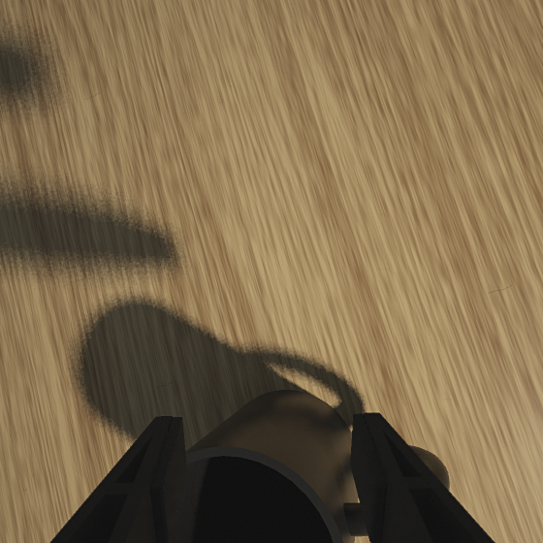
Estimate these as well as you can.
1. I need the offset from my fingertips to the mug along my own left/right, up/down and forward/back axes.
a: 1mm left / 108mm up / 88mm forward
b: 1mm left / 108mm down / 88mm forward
b
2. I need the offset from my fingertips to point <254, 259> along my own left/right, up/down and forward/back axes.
6mm left / 5mm up / 141mm forward
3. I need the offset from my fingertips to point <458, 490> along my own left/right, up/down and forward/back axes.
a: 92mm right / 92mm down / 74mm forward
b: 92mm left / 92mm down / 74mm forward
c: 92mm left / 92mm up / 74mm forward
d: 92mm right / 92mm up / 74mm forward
a
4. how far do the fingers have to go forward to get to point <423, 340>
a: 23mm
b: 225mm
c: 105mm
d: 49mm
c
